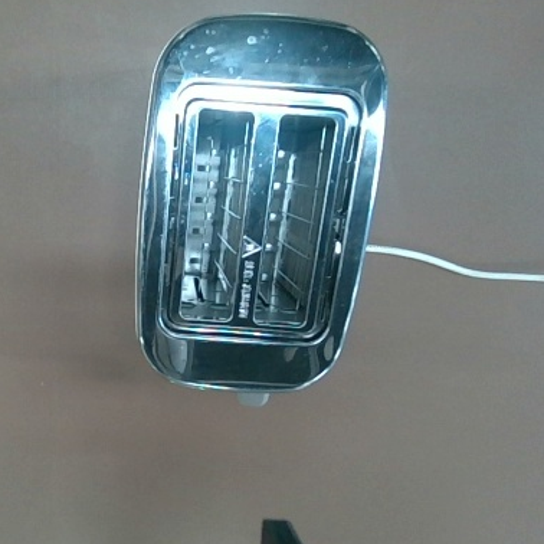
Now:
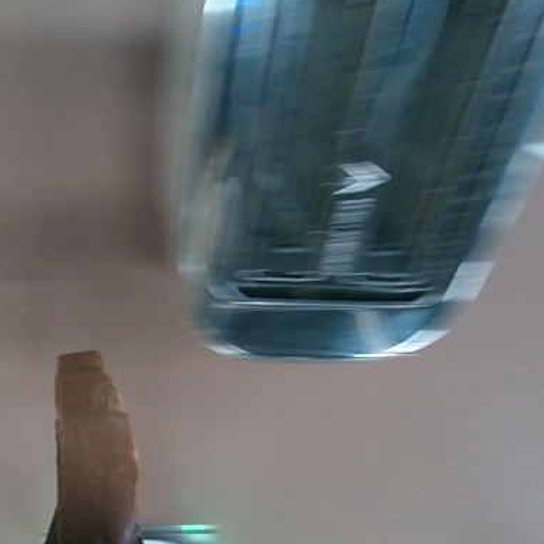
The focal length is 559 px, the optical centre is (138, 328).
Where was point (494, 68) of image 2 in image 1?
[336, 178]
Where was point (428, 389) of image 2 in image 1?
[392, 480]
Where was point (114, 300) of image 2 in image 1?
[109, 378]
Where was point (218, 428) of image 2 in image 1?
[200, 509]
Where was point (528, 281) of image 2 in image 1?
[463, 377]
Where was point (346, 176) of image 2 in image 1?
[247, 245]
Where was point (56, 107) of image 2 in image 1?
[71, 225]
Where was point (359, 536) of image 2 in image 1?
out of view
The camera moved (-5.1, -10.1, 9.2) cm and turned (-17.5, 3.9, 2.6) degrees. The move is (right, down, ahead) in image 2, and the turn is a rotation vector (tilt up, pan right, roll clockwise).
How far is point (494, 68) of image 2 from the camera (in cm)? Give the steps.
In image 1: (336, 178)
Lens distortion: small
Without the rotation = (336, 178) rotated by (17.5, -3.9, -2.6) degrees = (307, -32)
Parallax in x = 307 - 494 = -187 px
Pixels from centre = 307 - 138 = 169 px
Depth = (focal length · move right - pixels from centre · move ahead) / parallax = (559 · (-5.1) - 169 · 9.2) / (-187) = (-2850.9 - 1554.8) / (-187) = -4405.7 / (-187) = 23.6 cm
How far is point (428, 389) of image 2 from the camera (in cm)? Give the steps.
In image 1: (392, 480)
Lens distortion: small
Without the rotation = (392, 480) rotated by (17.5, -3.9, -2.6) degrees = (343, 294)
Parallax in y = 294 - 389 = -95 px
Pixels from centre = 294 - 328 = -34 px
Depth = (focal length · move down - pixels from centre · move ahead) / parallax = (559 · (-10.1) - (-34) · 9.2) / (-95) = (-5645.9 - (-312.8)) / (-95) = -5333.1 / (-95) = 56.1 cm
